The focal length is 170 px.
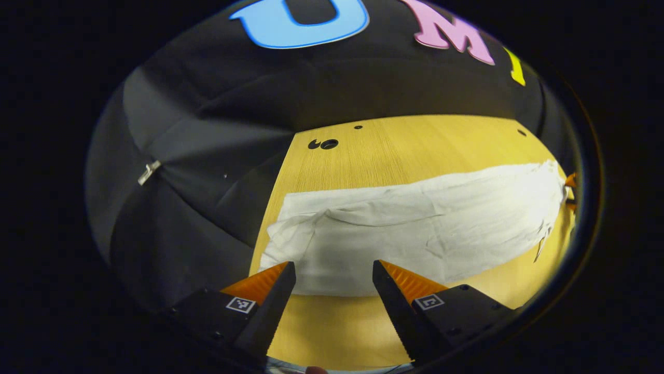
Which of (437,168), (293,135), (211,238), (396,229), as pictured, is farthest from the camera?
(293,135)

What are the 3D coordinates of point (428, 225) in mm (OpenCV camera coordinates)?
(150, 62, 222)

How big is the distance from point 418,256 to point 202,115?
0.732 metres

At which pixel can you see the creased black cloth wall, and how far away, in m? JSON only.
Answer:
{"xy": [218, 130], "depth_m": 0.457}

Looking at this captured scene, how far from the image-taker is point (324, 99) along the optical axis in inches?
17.90

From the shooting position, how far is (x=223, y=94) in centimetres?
35.2

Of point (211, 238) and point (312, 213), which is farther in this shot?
point (211, 238)

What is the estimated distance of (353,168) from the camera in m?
0.383

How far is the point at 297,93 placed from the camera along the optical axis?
421 mm

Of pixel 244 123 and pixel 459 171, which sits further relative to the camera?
pixel 244 123

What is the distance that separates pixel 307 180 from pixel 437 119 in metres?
0.532

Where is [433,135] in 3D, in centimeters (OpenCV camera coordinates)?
(30.9, -18.7, 41.2)

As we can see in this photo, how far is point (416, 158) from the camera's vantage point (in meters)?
0.355

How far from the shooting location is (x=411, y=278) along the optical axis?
96 millimetres

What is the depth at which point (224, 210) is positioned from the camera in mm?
528

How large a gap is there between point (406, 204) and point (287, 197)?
0.243 m

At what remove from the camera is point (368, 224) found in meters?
0.254

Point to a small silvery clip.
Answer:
(148, 172)

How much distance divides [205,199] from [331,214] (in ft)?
1.598
